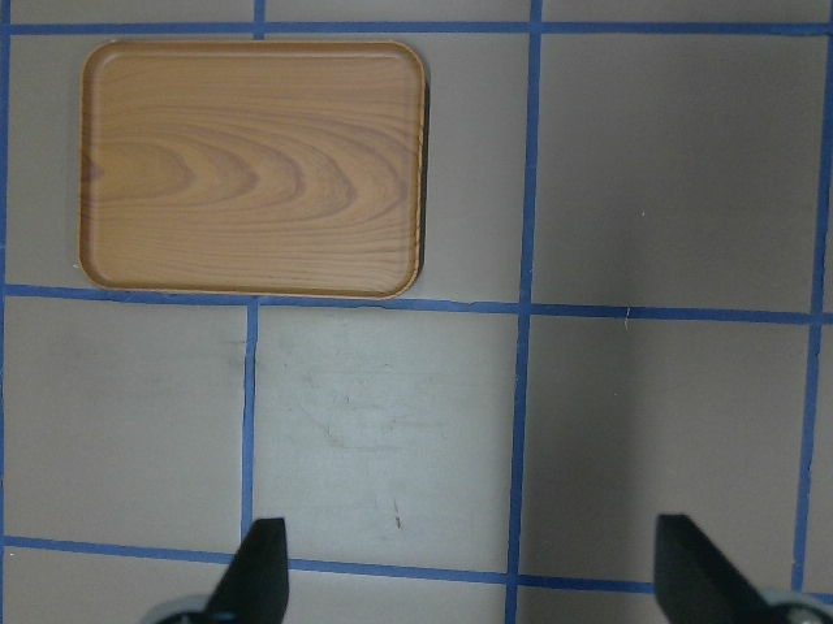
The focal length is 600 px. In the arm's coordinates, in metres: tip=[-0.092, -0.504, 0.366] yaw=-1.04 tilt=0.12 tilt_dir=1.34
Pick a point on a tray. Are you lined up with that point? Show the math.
Tray: pixel (250, 165)
Where the gripper would land: (471, 369)
Error right in the picture ≈ -0.194 m
Error up in the picture ≈ 0.181 m
Picture right, in the arm's axes = (cos(yaw), sin(yaw)) = (cos(-1.04), sin(-1.04)) = (0.506, -0.862)
Picture up, in the arm's axes = (-sin(yaw), cos(yaw)) = (0.862, 0.506)
Move = error right · picture right + error up · picture up = -0.194 · (0.506, -0.862) + 0.181 · (0.862, 0.506) = (0.058, 0.259) m
Goal = tip + move = (-0.092, -0.504) + (0.058, 0.259) = (-0.034, -0.245) m
Length of the move = √(0.058² + 0.259²) = 0.265 m
Lined up (within 0.02 m)? 0.265 ≥ 0.02, so no
